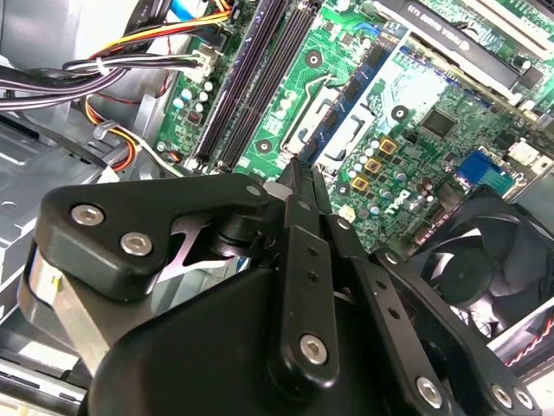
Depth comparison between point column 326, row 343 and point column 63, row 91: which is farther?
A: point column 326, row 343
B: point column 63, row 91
B
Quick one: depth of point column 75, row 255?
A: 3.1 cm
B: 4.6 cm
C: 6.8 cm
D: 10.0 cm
C
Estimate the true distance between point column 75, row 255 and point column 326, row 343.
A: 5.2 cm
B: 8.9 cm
A
